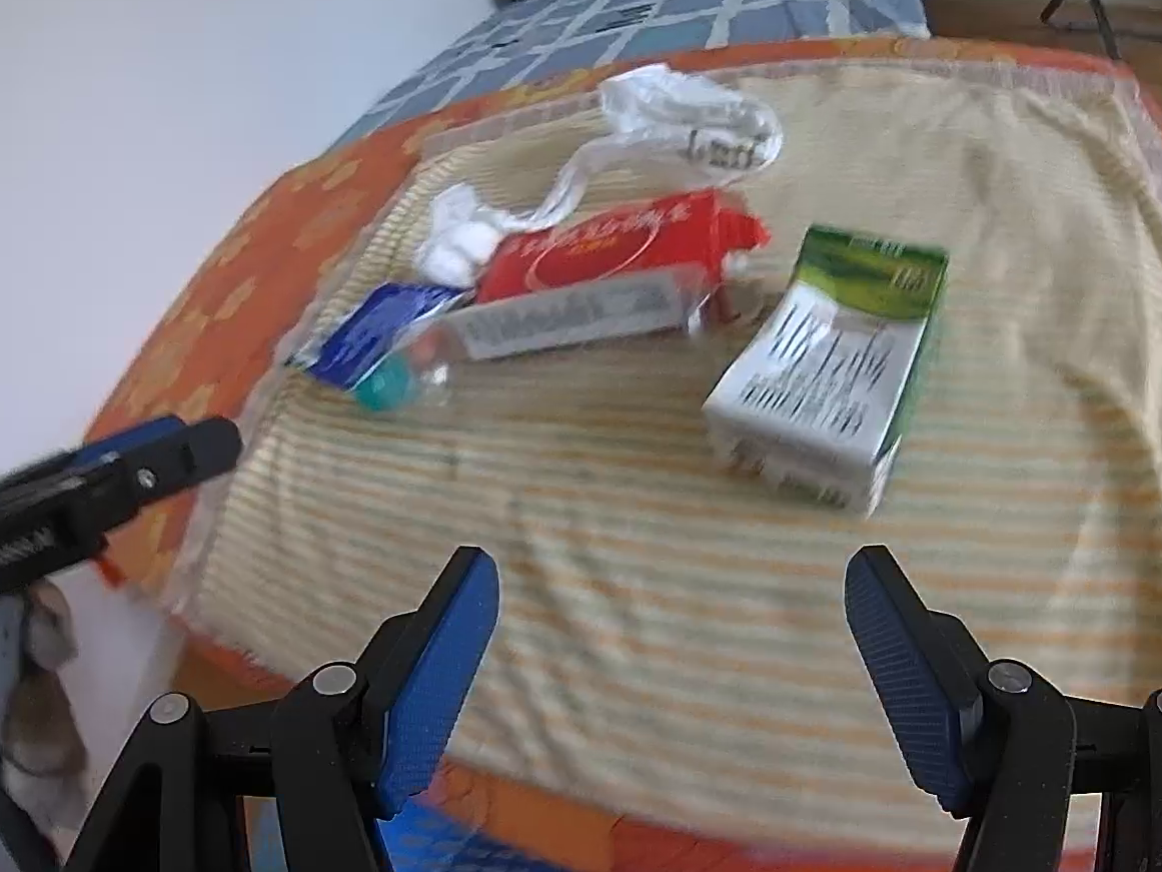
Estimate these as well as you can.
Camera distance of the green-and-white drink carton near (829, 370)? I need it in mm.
212 mm

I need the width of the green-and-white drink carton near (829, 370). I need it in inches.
2.4 in

